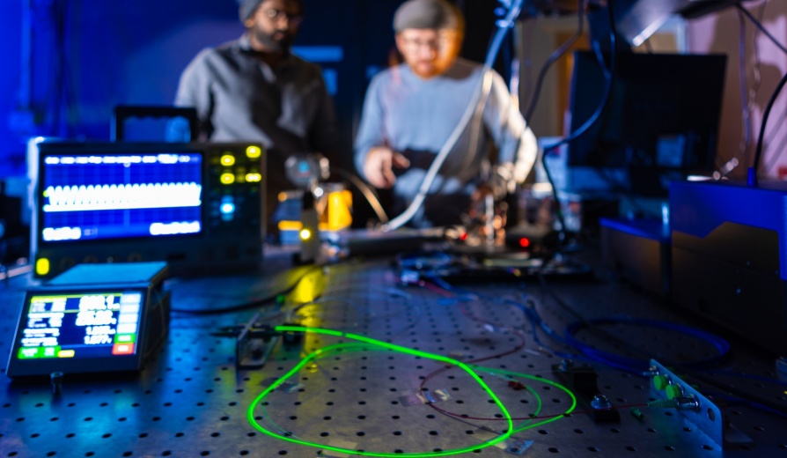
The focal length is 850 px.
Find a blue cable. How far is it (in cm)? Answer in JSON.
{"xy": [641, 363], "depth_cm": 80.0}
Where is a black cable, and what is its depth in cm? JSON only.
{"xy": [247, 304], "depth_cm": 105.3}
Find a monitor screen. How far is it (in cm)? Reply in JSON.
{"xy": [119, 195], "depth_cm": 122.2}
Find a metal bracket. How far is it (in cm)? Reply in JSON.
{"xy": [697, 408], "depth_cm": 68.5}
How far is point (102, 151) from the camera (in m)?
1.21
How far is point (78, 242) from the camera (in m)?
1.19
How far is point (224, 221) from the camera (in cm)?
129.3
